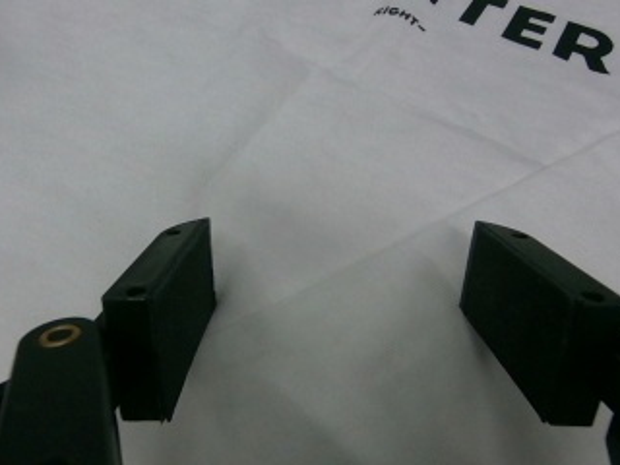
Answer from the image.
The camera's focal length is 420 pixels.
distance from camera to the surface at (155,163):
12.5 centimetres
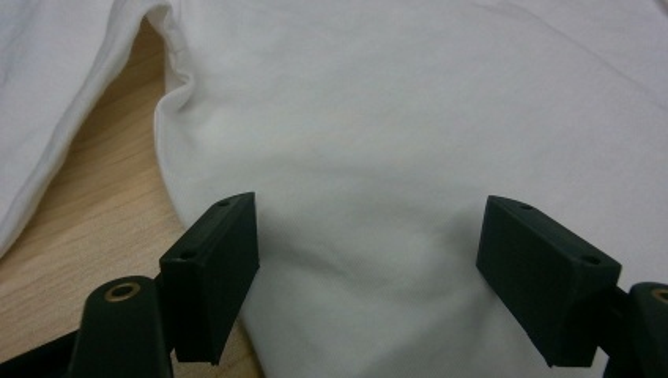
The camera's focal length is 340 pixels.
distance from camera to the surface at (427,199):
11.5 centimetres
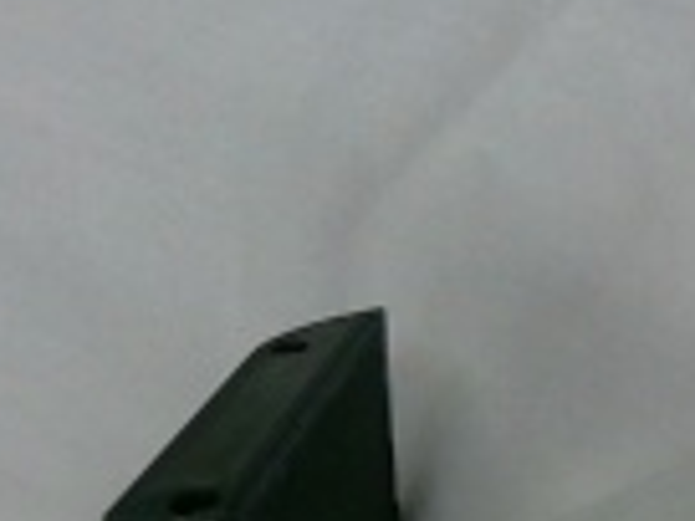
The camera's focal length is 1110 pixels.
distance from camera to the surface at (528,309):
11.6 centimetres
